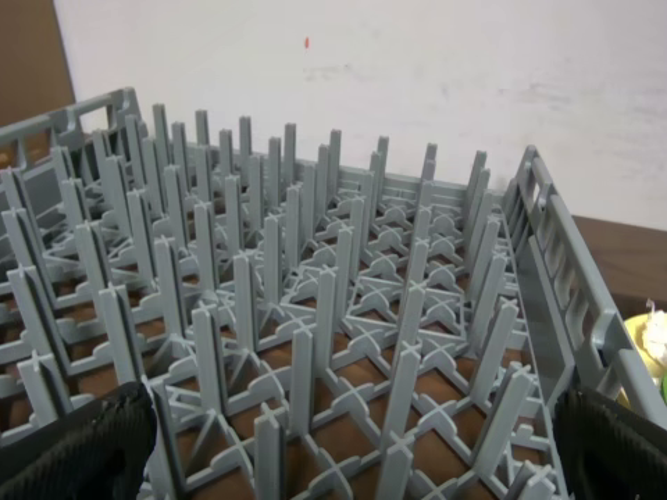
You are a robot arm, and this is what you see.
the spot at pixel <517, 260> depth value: 16.2 inches.
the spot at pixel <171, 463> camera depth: 8.8 inches.
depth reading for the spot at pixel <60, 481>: 2.8 inches.
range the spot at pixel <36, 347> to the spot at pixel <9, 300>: 3.7 inches.
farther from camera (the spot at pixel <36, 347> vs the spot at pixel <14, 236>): The spot at pixel <14, 236>.
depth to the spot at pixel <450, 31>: 19.9 inches.
